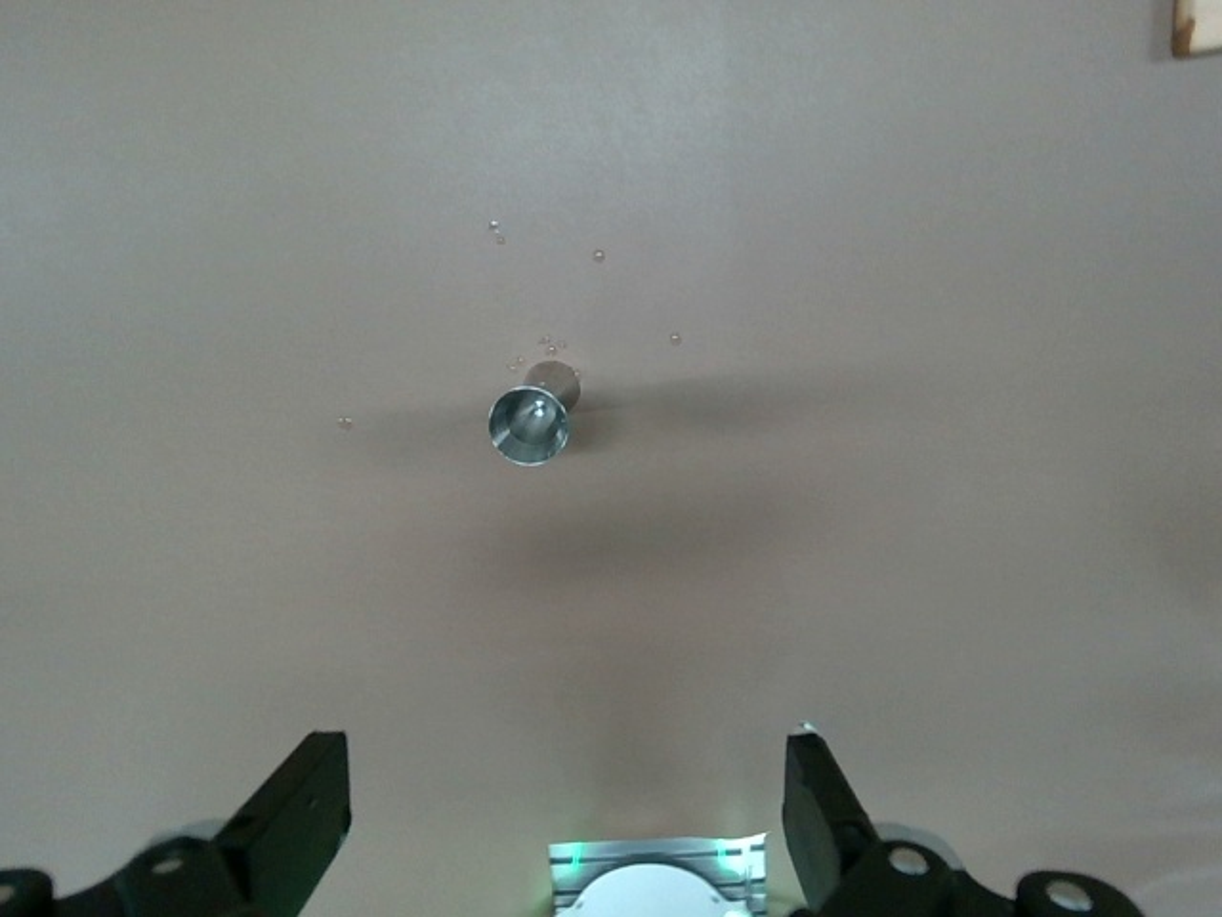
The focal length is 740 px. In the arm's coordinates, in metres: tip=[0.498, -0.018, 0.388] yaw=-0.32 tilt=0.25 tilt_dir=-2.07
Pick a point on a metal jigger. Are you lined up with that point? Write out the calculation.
Metal jigger: at (527, 421)
Spot straight below the gripper: (627, 371)
Offset right in the image ≈ -0.056 m
Offset up in the image ≈ -0.006 m
Image right, in the arm's axes = (cos(yaw), sin(yaw)) = (cos(-0.32), sin(-0.32)) = (0.949, -0.315)
Image up, in the arm's axes = (-sin(yaw), cos(yaw)) = (0.315, 0.949)
Move = offset right · image right + offset up · image up = -0.056 · (0.949, -0.315) + (-0.006) · (0.315, 0.949) = (-0.055, 0.012) m
Target = tip + move = (0.498, -0.018) + (-0.055, 0.012) = (0.443, -0.006) m
Distance to move = √((-0.055)² + 0.012²) = 0.056 m
Lined up (within 0.02 m)? 0.056 ≥ 0.02, so no
